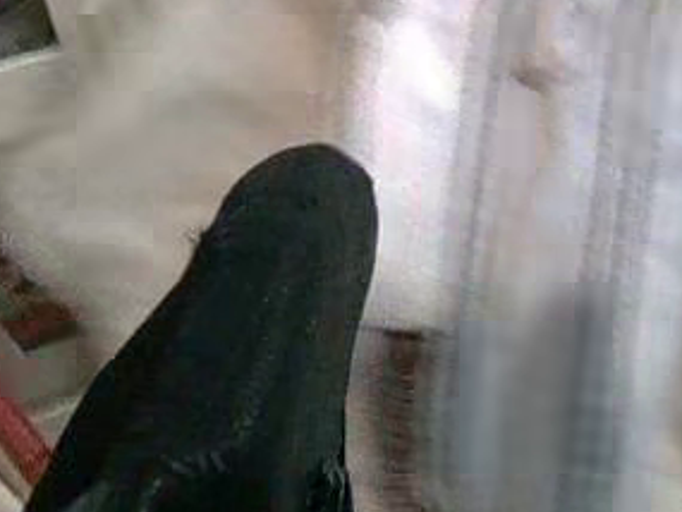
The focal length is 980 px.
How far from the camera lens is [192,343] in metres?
0.072

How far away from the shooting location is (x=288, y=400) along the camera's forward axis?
0.070 m

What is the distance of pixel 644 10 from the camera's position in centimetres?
15.1

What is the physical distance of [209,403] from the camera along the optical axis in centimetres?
6.8

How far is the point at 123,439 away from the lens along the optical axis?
0.067 m

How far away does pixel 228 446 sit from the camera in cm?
6.5

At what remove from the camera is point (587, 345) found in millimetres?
140

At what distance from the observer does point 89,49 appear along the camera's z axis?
71.5 centimetres
